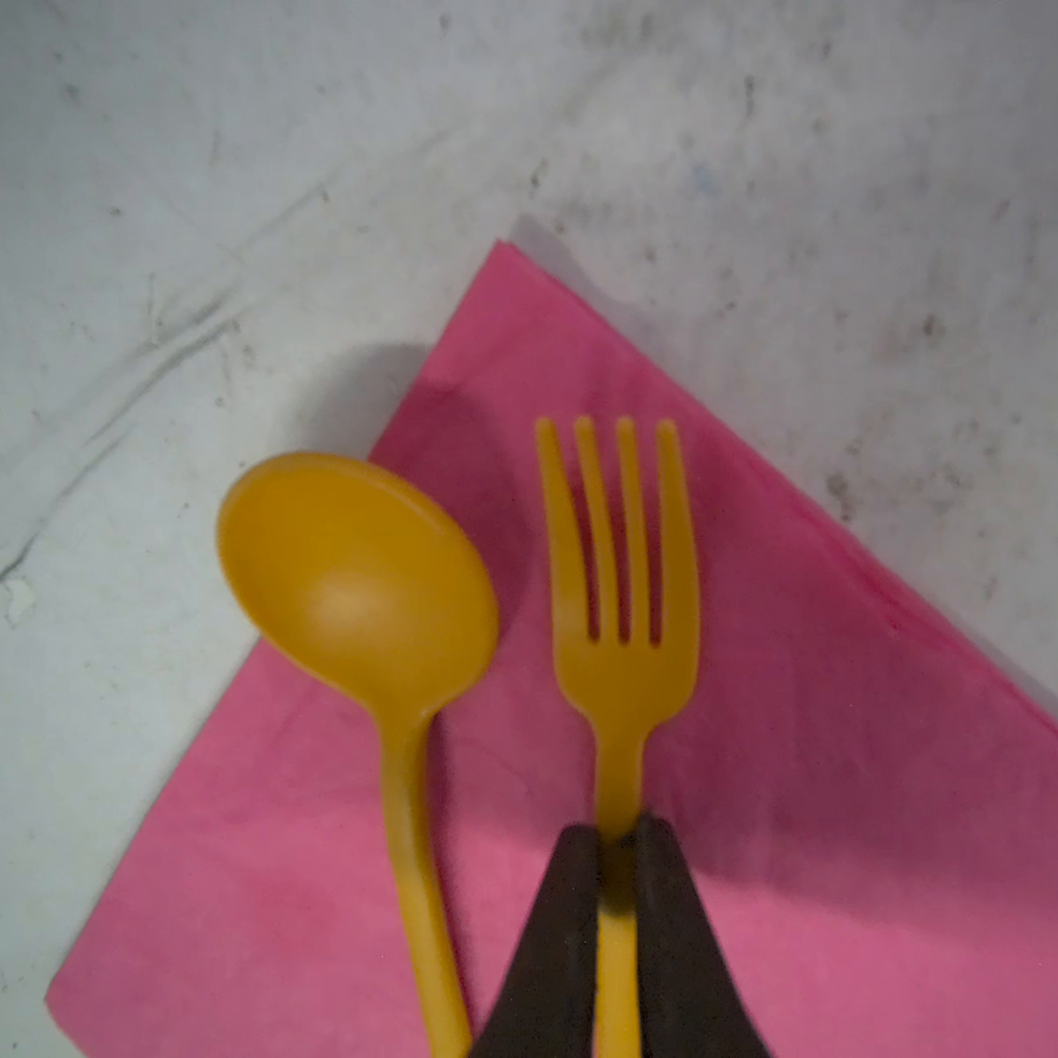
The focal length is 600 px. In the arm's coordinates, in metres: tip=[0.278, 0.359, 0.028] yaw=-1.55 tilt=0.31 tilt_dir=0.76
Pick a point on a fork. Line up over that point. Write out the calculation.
Fork: pixel (622, 677)
Spot straight below the gripper: (612, 819)
Offset right in the image ~ 0.003 m
Offset up in the image ~ 0.028 m
Image right, in the arm's axes = (cos(yaw), sin(yaw)) = (cos(-1.55), sin(-1.55)) = (0.021, -1.000)
Image up, in the arm's axes = (-sin(yaw), cos(yaw)) = (1.000, 0.021)
Move = offset right * image right + offset up * image up = 0.003 * (0.021, -1.000) + 0.028 * (1.000, 0.021) = (0.028, -0.002) m
New position = tip + move = (0.278, 0.359) + (0.028, -0.002) = (0.306, 0.357) m
Length of the move = sqrt(0.028**2 + (-0.002)**2) = 0.028 m
Lined up already (within 0.02 m)? 0.028 >= 0.02, so no
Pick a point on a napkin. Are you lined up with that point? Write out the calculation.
Napkin: pixel (873, 825)
Spot straight below the gripper: (612, 819)
Offset right in the image ~ 0.041 m
Offset up in the image ~ 0.006 m
Image right, in the arm's axes = (cos(yaw), sin(yaw)) = (cos(-1.55), sin(-1.55)) = (0.021, -1.000)
Image up, in the arm's axes = (-sin(yaw), cos(yaw)) = (1.000, 0.021)
Move = offset right * image right + offset up * image up = 0.041 * (0.021, -1.000) + 0.006 * (1.000, 0.021) = (0.007, -0.041) m
New position = tip + move = (0.278, 0.359) + (0.007, -0.041) = (0.285, 0.318) m
Length of the move = sqrt(0.007**2 + (-0.041)**2) = 0.042 m
Lined up (within 0.02 m)? 0.042 >= 0.02, so no
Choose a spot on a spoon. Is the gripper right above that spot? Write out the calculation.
Spoon: pixel (361, 587)
Spot straight below the gripper: (612, 819)
Offset right in the image ~ -0.035 m
Offset up in the image ~ 0.041 m
Image right, in the arm's axes = (cos(yaw), sin(yaw)) = (cos(-1.55), sin(-1.55)) = (0.021, -1.000)
Image up, in the arm's axes = (-sin(yaw), cos(yaw)) = (1.000, 0.021)
Move = offset right * image right + offset up * image up = -0.035 * (0.021, -1.000) + 0.041 * (1.000, 0.021) = (0.040, 0.036) m
New position = tip + move = (0.278, 0.359) + (0.040, 0.036) = (0.318, 0.395) m
Length of the move = sqrt(0.040**2 + 0.036**2) = 0.054 m
Lined up (within 0.02 m)? 0.054 >= 0.02, so no
